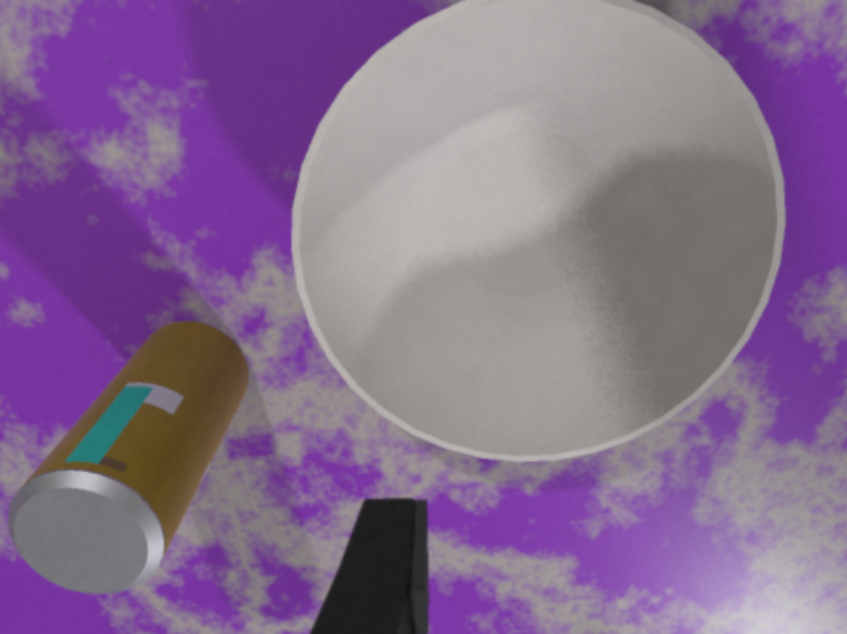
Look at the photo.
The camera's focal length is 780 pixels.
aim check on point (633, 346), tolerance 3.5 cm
No
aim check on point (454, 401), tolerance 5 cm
No
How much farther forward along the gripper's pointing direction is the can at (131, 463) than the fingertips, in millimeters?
About 129 mm, forward only.
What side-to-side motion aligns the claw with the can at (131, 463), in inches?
Close to 5.7 in left.
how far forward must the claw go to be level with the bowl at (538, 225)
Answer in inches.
9.5 in.
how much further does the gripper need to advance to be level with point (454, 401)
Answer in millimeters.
Around 212 mm to go.
